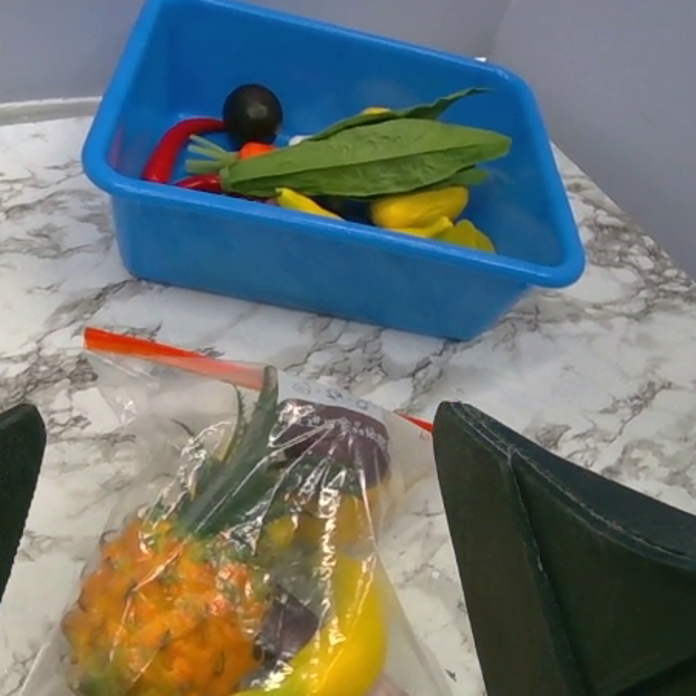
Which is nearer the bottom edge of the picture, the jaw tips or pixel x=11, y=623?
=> pixel x=11, y=623
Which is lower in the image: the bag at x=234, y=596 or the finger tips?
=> the bag at x=234, y=596
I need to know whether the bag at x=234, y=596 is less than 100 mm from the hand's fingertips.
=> no
